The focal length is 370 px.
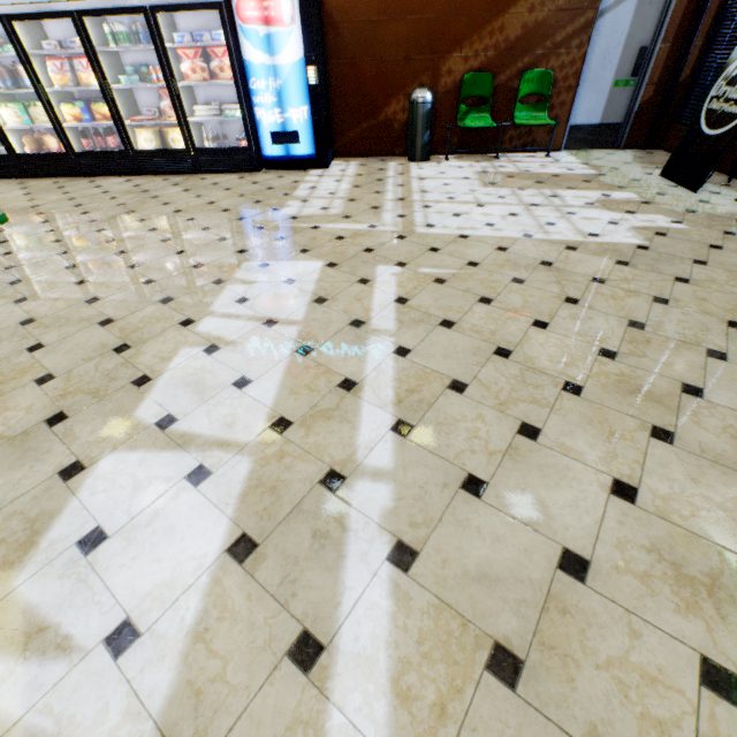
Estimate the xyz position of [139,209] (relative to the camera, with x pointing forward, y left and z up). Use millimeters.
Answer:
(4801, 2978, 2078)

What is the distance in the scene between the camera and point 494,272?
311 centimetres

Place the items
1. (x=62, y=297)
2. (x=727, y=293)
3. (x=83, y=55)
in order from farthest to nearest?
1. (x=83, y=55)
2. (x=62, y=297)
3. (x=727, y=293)

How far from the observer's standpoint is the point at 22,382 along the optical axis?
2252 millimetres

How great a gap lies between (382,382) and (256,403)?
2.36 feet

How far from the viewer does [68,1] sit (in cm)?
482

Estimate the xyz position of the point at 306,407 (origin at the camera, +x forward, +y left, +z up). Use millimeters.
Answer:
(2008, 336, -210)

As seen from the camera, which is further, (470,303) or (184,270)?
(184,270)

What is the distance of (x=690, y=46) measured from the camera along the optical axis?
211 inches

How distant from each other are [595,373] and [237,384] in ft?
6.82

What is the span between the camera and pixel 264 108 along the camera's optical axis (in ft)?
18.0

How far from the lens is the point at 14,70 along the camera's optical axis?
565 centimetres

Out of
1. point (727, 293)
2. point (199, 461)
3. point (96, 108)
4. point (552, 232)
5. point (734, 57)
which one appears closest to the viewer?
point (199, 461)

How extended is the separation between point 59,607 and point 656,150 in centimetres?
891

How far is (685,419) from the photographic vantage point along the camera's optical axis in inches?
72.6

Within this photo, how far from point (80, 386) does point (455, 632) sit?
2.37 meters

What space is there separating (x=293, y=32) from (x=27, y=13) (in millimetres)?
3564

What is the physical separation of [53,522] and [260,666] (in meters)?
1.11

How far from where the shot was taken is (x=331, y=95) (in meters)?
6.04

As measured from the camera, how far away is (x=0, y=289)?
3.21 meters

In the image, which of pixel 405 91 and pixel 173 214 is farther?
pixel 405 91

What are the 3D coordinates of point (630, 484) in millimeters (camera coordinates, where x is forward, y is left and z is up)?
(1590, -1130, -499)

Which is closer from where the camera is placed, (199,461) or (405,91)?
(199,461)
